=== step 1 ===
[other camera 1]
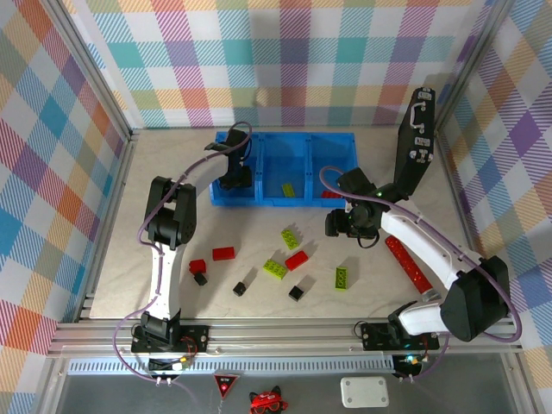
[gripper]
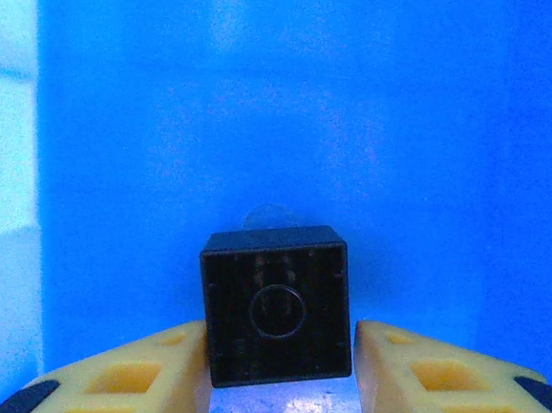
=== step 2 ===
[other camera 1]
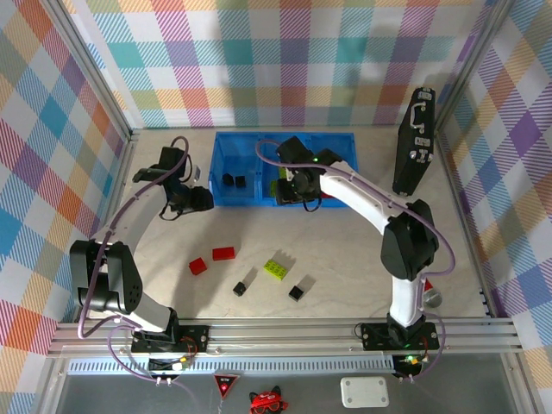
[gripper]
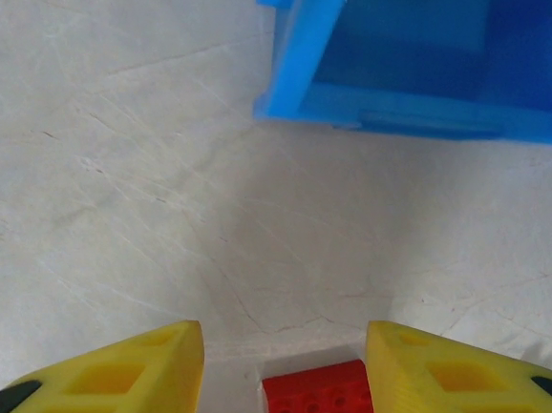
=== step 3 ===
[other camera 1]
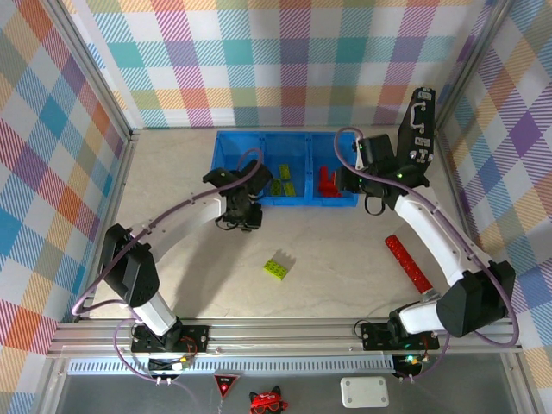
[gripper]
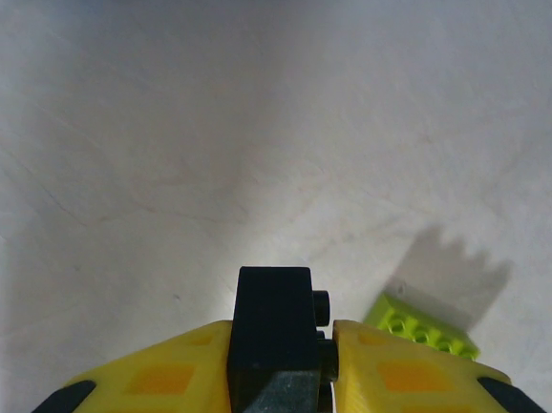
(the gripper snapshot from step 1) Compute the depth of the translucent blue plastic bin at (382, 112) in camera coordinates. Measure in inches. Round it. Approximately 4 inches.
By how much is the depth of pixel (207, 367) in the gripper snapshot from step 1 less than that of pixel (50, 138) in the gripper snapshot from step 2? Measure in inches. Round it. 4 inches.
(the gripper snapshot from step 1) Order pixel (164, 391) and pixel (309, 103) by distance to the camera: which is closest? Pixel (164, 391).
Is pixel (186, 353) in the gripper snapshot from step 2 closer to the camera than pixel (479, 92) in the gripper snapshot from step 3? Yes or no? Yes.
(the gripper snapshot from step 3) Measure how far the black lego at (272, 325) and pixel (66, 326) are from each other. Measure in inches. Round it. Approximately 8 inches.
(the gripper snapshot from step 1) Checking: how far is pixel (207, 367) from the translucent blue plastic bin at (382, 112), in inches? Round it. Approximately 3 inches.
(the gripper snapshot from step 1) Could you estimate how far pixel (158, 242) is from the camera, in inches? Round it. Approximately 4 inches.
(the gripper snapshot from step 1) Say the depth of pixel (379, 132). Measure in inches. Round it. Approximately 4 inches.
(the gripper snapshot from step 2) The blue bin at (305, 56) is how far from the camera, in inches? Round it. Approximately 5 inches.
